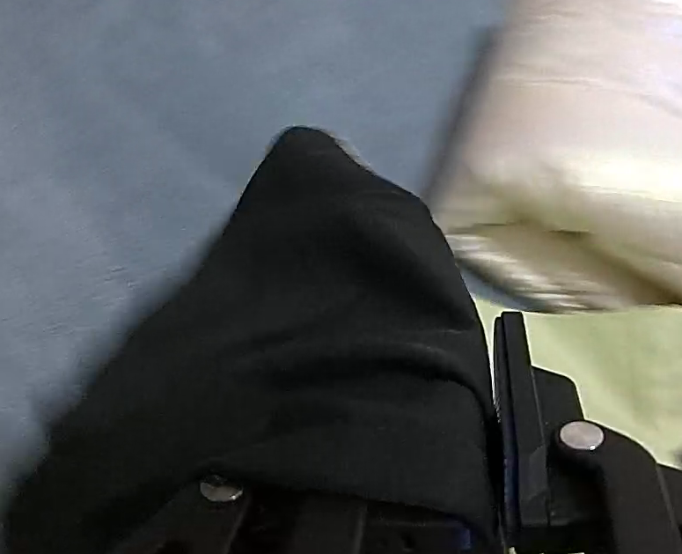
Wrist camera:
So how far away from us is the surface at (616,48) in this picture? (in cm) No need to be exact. Approximately 32 cm.
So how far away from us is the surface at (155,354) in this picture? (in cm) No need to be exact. Approximately 21 cm.
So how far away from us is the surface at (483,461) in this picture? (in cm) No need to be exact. Approximately 8 cm.
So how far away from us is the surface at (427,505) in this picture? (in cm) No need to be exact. Approximately 7 cm.
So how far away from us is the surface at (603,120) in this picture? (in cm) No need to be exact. Approximately 28 cm.
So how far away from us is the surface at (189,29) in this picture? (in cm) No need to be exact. Approximately 37 cm.
